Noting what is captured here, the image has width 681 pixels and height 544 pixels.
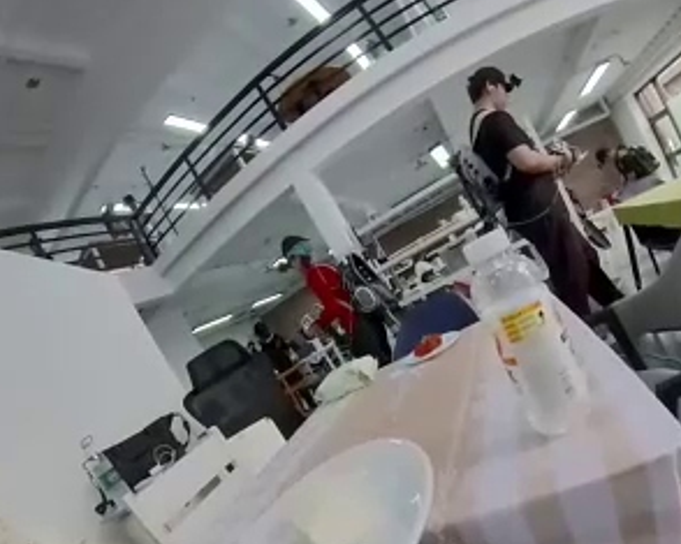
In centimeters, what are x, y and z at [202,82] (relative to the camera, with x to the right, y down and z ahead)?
(-157.3, -220.8, 393.2)

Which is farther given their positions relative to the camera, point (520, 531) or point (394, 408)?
point (394, 408)

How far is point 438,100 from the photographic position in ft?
11.118

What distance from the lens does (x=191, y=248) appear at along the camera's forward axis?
4073 mm

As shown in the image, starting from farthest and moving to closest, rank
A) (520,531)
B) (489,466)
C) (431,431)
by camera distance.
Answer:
(431,431) > (489,466) > (520,531)

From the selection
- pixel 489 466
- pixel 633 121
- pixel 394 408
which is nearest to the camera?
pixel 489 466

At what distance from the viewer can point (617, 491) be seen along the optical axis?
17.5 cm

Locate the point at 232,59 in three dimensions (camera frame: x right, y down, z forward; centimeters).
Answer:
(-122.0, -241.9, 385.1)

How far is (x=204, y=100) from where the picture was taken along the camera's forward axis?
4154mm

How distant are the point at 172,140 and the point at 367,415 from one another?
477.1 centimetres

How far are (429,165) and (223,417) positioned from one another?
4.129m

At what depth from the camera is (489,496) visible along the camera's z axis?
23.4 centimetres

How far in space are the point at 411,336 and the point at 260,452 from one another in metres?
0.911

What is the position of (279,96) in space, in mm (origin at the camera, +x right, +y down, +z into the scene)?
(-666, -1885, 3764)

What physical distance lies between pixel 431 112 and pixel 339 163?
1091mm

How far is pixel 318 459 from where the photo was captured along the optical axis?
544mm

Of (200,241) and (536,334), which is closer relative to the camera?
(536,334)

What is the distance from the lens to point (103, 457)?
1217 millimetres

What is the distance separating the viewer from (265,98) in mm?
3751

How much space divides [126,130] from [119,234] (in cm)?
124.1

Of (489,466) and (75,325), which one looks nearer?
(489,466)

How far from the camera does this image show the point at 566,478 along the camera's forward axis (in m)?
0.203

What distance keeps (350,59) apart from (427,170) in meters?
1.766
